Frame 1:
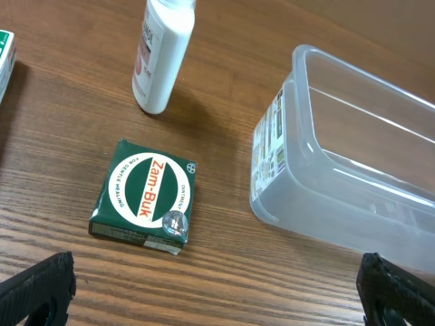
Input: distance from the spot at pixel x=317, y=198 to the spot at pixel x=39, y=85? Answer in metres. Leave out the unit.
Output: 0.237
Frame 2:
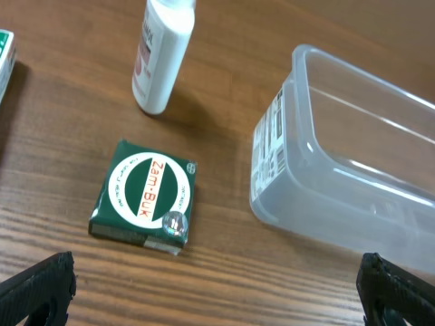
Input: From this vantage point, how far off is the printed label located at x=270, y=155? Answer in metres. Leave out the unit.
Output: 0.236
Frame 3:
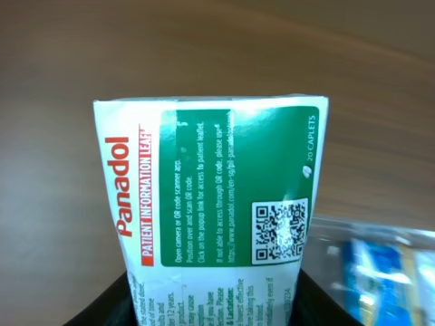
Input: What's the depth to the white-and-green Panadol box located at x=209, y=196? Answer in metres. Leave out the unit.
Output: 0.063
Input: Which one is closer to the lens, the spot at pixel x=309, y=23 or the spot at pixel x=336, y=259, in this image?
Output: spot at pixel x=336, y=259
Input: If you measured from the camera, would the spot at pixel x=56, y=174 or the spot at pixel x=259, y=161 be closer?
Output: spot at pixel x=259, y=161
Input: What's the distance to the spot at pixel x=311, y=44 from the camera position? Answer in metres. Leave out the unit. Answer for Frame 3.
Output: 0.533
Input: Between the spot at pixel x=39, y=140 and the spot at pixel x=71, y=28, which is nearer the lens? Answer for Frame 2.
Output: spot at pixel x=39, y=140
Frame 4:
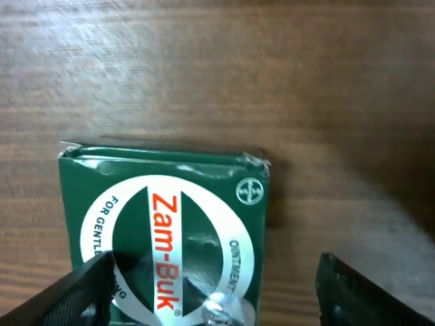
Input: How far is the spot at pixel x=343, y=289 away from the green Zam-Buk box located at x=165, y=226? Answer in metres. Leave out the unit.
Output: 0.053
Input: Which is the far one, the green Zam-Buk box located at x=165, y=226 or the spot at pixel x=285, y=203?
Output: spot at pixel x=285, y=203
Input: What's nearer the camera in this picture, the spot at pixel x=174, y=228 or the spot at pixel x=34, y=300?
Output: spot at pixel x=34, y=300
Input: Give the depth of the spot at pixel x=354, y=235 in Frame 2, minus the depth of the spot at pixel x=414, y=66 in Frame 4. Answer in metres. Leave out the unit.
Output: 0.146
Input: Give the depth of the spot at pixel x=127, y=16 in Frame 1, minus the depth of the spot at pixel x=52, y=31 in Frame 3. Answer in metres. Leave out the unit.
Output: -0.090
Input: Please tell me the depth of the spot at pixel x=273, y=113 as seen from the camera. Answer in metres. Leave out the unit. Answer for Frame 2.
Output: 0.260
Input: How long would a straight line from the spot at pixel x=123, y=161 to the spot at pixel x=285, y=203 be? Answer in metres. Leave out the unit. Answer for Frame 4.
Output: 0.061
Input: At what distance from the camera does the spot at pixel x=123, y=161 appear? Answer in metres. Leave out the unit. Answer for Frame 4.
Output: 0.087
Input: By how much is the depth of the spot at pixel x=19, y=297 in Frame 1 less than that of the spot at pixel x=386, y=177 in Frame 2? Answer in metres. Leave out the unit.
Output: 0.281
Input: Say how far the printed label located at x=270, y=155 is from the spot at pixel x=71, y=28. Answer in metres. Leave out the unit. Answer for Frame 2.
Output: 0.237
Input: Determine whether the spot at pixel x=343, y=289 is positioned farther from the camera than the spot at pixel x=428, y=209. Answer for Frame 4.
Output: No
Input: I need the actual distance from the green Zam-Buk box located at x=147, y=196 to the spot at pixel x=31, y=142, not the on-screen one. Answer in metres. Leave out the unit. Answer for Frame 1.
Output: 0.098
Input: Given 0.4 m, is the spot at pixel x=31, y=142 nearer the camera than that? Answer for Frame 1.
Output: Yes
